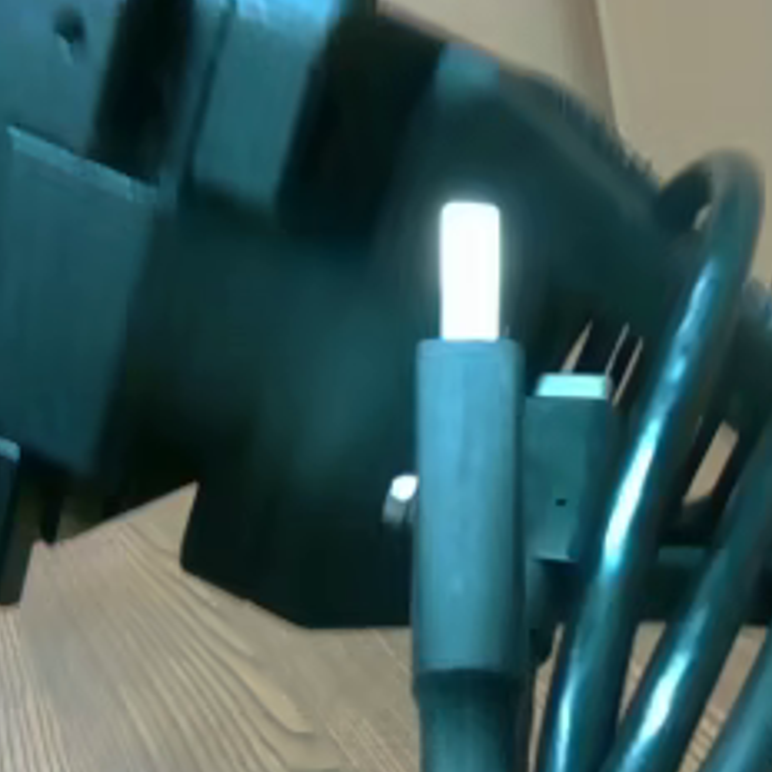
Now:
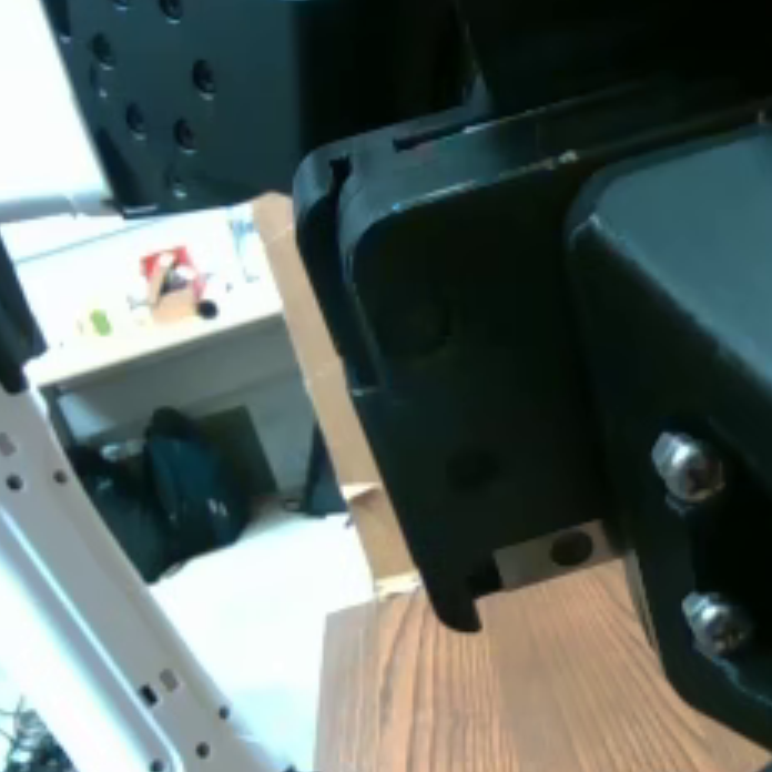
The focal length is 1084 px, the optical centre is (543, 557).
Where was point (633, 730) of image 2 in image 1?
[181, 665]
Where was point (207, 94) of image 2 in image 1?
out of view
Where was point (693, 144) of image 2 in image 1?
moved
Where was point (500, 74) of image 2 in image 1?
moved
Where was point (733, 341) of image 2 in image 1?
moved
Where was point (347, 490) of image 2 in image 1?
out of view
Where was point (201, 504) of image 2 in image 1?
out of view
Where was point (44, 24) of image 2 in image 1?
out of view
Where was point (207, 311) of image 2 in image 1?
out of view
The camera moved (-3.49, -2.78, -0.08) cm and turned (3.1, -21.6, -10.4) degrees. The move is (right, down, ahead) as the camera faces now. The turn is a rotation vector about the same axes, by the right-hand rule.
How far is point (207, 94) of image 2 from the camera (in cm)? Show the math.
Same point in image 1: out of view, so can't triangulate
Estimated depth ≈ 19.9 cm
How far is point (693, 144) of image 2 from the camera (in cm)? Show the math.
Same point in image 1: it moved, so can't triangulate
Estimated depth ≈ 9.5 cm
